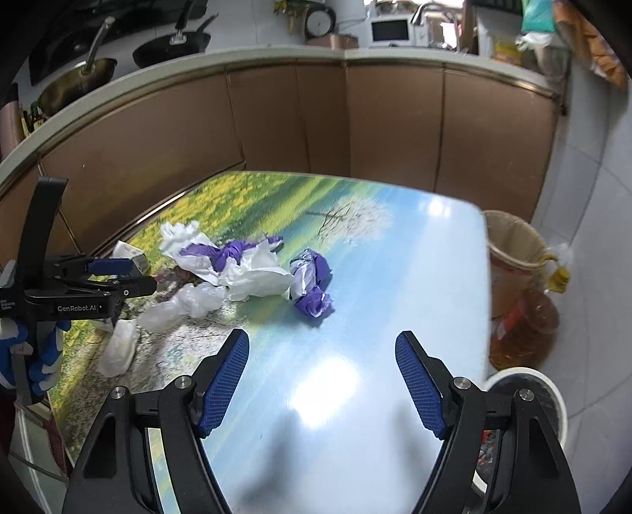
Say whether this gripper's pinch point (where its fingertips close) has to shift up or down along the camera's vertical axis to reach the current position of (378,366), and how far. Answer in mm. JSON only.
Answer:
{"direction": "down", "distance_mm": 39}

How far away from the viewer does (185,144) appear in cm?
52.3

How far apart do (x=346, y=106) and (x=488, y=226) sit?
0.807 meters

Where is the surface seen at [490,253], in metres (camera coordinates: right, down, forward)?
(0.451, -0.042, 0.537)

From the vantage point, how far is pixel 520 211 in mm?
721

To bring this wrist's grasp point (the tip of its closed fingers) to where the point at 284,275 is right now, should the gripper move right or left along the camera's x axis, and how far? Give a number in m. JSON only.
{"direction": "left", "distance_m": 0.032}

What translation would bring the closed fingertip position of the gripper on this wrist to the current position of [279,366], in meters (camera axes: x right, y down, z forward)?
(-0.035, 0.042, 0.055)

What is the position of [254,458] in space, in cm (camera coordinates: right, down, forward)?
(-4.8, 13.3, 12.9)

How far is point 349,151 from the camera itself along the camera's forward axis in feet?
3.655

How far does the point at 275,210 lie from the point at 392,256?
0.643 ft

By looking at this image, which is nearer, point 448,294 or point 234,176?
point 448,294

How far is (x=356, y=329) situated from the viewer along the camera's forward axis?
0.203 meters

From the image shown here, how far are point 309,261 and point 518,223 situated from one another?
783 mm

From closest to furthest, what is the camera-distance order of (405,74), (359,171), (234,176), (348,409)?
1. (348,409)
2. (234,176)
3. (405,74)
4. (359,171)

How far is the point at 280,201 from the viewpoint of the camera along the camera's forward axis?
1.263 ft

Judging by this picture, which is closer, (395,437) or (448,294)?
(395,437)

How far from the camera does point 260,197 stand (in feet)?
1.331

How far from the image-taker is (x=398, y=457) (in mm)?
122

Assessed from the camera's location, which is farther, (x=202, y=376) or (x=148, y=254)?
(x=148, y=254)

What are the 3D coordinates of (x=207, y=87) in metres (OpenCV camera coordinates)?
(-0.319, -0.507, 0.480)

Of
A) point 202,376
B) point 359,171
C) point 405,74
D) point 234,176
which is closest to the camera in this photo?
point 202,376

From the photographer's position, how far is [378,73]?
2.475 feet

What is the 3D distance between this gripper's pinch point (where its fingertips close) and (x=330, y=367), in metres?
0.065

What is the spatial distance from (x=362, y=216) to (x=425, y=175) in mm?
800

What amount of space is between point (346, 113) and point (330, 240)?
976 mm

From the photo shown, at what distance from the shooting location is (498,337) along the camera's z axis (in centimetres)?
53.8

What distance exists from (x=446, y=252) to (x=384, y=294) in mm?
102
